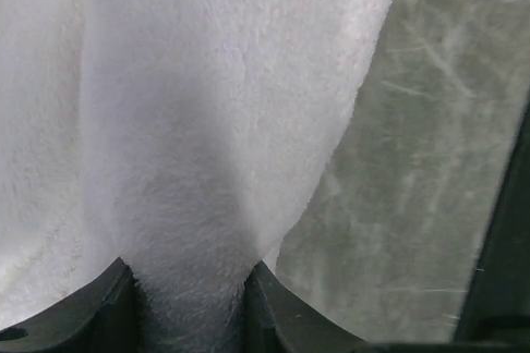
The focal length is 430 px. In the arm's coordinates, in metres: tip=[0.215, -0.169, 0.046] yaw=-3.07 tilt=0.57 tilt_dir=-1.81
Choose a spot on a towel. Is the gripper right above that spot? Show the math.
Towel: at (211, 69)
Spot straight below the gripper: (196, 258)
Gap right in the picture ≈ 0.000 m
Gap up in the picture ≈ 0.063 m
Picture right, in the arm's axes = (cos(yaw), sin(yaw)) = (cos(-3.07), sin(-3.07)) = (-0.997, -0.072)
Picture up, in the arm's axes = (-sin(yaw), cos(yaw)) = (0.072, -0.997)
Move = gap right * picture right + gap up * picture up = 0.000 * (-0.997, -0.072) + 0.063 * (0.072, -0.997) = (0.005, -0.063) m
Target = tip + move = (0.215, -0.169) + (0.005, -0.063) = (0.220, -0.232) m
Distance to move = sqrt(0.005^2 + (-0.063)^2) = 0.063 m
Lined up (within 0.02 m)? 0.063 >= 0.02, so no
